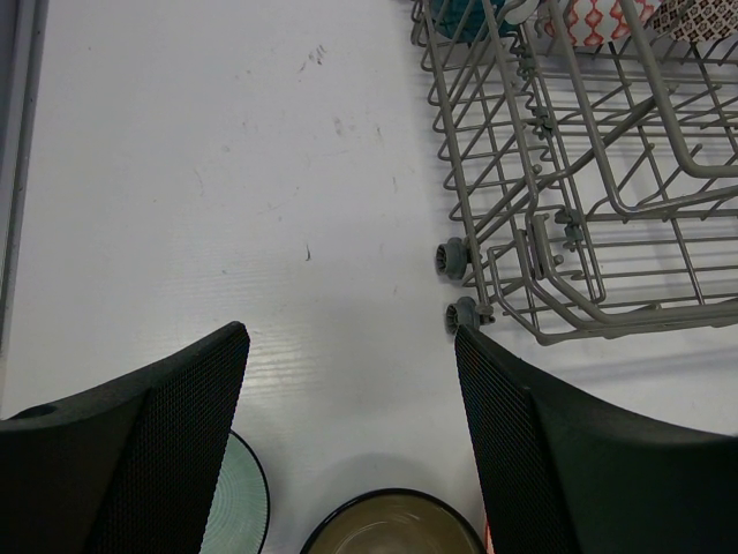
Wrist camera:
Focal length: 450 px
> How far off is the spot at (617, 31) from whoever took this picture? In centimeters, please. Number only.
42.1
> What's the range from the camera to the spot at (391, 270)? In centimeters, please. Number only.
39.0
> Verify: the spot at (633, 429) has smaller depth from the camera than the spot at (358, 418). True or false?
True.
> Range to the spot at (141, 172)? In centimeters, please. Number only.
38.1
